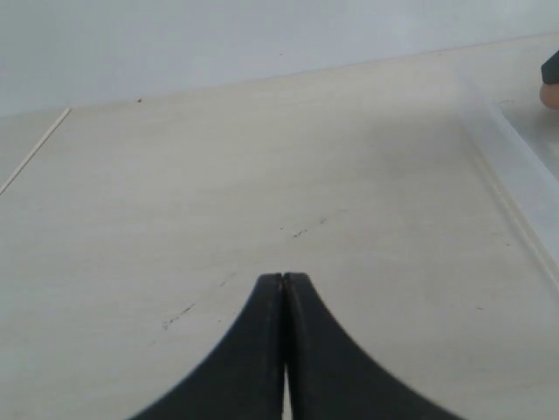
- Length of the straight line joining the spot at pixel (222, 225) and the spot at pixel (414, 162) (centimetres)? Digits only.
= 20.0
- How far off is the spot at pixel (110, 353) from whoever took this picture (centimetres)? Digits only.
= 30.6
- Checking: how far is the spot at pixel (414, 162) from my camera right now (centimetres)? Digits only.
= 43.1
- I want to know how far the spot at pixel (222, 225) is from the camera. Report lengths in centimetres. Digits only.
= 39.8
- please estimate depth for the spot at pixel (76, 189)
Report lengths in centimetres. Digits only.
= 49.1
